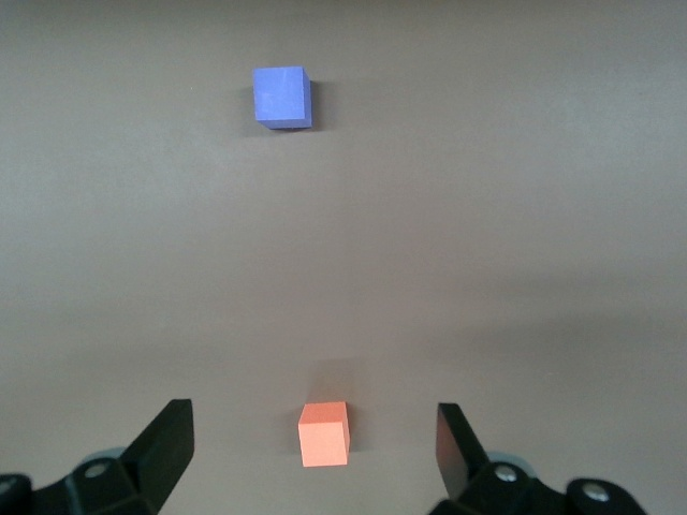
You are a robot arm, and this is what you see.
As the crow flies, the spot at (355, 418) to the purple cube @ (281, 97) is 45.4 cm.
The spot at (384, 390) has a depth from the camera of 60.2 cm.
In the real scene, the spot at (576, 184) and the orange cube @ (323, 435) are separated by 47.3 cm, point to point.
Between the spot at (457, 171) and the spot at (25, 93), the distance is 59.7 cm.
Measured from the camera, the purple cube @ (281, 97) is 48.8 cm away.
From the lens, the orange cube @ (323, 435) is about 55.5 cm away.
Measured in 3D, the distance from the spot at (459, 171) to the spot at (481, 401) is 32.9 cm.
